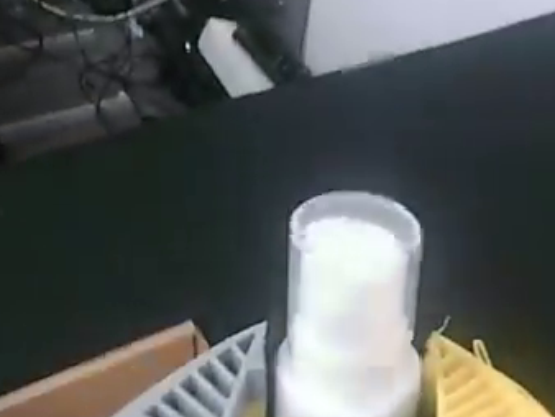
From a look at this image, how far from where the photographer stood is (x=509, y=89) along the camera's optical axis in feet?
2.041

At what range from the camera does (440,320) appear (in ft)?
1.549

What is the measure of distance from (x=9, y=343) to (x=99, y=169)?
14.3 centimetres

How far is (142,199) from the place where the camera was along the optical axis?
0.525 meters

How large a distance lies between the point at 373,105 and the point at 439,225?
128 mm

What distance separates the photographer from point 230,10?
1725 mm

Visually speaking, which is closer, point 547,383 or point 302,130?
point 547,383

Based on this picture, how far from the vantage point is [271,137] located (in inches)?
22.46

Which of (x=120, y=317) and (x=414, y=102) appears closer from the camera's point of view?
(x=120, y=317)

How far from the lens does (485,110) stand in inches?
23.73

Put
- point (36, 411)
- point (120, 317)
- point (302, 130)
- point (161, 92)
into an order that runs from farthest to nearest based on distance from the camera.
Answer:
point (161, 92)
point (302, 130)
point (120, 317)
point (36, 411)

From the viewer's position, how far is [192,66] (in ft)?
5.584

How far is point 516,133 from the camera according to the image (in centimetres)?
59.0

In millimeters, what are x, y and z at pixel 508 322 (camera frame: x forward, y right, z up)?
(474, 150, -74)

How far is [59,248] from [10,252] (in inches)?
1.15

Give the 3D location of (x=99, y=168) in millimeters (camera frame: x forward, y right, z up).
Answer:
(543, -125, 29)

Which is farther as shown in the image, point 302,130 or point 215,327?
point 302,130

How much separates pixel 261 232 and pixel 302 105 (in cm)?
13.3

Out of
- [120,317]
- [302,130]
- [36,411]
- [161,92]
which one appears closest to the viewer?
[36,411]

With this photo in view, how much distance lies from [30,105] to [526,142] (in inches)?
52.69

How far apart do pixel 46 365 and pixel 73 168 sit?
0.155 metres

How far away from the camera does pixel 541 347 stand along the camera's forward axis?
463 millimetres

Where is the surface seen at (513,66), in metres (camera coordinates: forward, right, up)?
(0.642, 0.208, 0.126)
